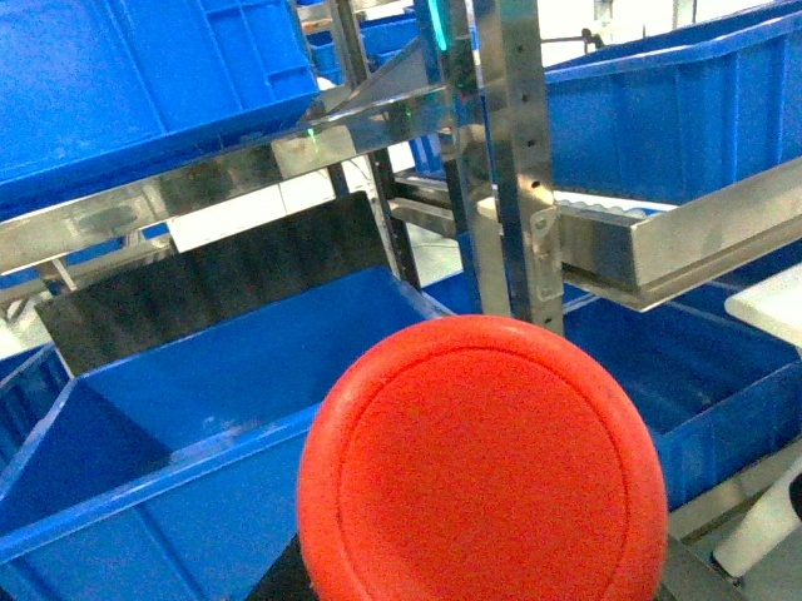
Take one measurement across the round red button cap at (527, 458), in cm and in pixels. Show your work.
Physical span ≈ 4.6 cm
Edge pixels: (303, 458), (657, 458)
Span in the image = 657 − 303 = 354 px
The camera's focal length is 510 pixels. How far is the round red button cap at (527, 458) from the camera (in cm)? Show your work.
Distance from the camera = focal length × physical span / span in the image = 510 × 4.6 / 354 = 6.6 cm
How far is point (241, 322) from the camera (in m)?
0.72
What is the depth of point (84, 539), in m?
0.41
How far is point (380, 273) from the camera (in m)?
0.74
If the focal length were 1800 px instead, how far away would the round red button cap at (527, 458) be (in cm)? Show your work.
Distance from the camera = focal length × physical span / span in the image = 1800 × 4.6 / 354 = 23.4 cm
